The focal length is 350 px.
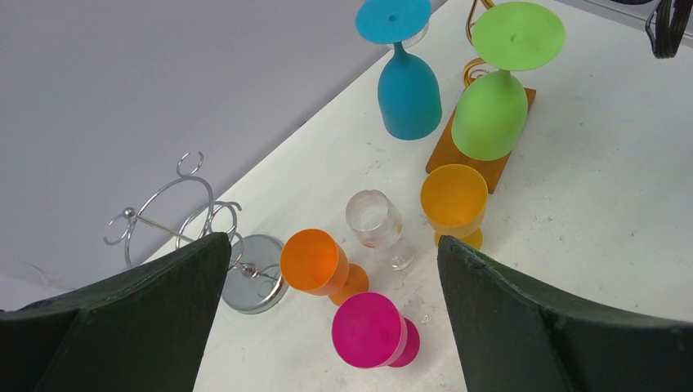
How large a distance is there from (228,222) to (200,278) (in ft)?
2.120

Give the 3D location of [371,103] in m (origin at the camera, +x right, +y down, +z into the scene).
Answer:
(0.057, -0.207, 0.755)

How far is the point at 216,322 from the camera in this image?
25.49 inches

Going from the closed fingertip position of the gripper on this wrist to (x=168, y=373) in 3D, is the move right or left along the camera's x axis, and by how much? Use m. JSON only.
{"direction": "left", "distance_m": 0.045}

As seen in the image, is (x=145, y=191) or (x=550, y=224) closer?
(x=550, y=224)

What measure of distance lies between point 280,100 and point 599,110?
22.89 inches

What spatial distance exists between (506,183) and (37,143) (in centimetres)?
72.2

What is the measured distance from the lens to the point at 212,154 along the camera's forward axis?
0.710 m

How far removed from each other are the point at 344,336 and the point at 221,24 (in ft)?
1.656

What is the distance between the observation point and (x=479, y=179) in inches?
17.02

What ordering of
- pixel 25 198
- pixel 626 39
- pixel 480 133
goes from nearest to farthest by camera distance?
1. pixel 480 133
2. pixel 25 198
3. pixel 626 39

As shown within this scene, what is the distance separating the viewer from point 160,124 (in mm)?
603

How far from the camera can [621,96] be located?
0.590 metres

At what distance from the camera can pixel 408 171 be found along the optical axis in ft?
2.157

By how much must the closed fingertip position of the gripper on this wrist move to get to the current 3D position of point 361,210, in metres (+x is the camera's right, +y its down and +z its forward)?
(0.027, -0.004, 0.303)

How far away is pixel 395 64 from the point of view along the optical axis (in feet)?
1.306

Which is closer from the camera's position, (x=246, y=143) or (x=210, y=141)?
(x=210, y=141)

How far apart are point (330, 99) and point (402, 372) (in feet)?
1.865

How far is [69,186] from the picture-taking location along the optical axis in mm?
572

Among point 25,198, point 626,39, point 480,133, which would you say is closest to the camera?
point 480,133

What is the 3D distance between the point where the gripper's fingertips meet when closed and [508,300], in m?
0.080

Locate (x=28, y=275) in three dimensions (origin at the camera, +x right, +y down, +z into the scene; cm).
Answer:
(-56.1, 13.3, 61.9)

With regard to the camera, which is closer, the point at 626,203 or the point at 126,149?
the point at 626,203

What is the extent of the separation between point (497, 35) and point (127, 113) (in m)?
0.541

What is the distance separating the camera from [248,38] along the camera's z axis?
603mm

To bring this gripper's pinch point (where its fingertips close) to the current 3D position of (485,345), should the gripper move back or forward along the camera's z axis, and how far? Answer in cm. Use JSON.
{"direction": "back", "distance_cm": 5.3}

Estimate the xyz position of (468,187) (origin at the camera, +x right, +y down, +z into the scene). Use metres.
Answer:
(0.155, -0.016, 0.441)
